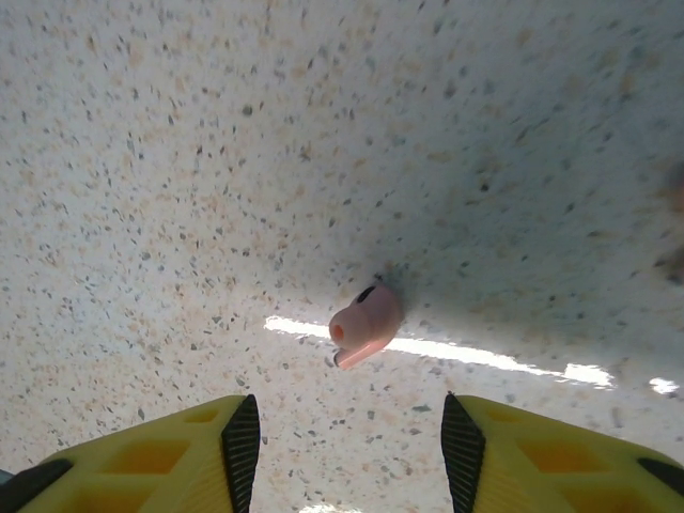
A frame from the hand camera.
### Depth to the point at <114, 115>, please. [cm] Tell me briefly.
About 15.1 centimeters from the camera.

### Which one's nearer, the point at <658, 401> or the point at <37, 275>? Tell me briefly.
The point at <658, 401> is nearer.

### Range to the point at <375, 371>? [cm] Tell me briefly.
13.7 centimeters or so.

